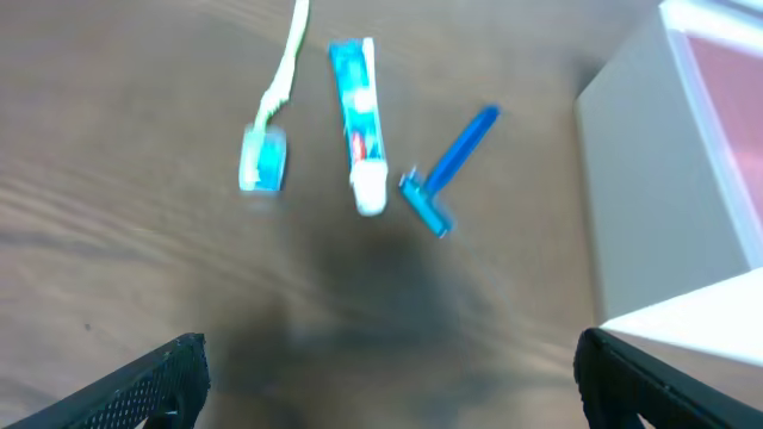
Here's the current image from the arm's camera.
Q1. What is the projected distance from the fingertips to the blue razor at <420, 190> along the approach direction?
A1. 15.2 centimeters

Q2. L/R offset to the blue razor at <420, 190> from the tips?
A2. 2.3 centimeters right

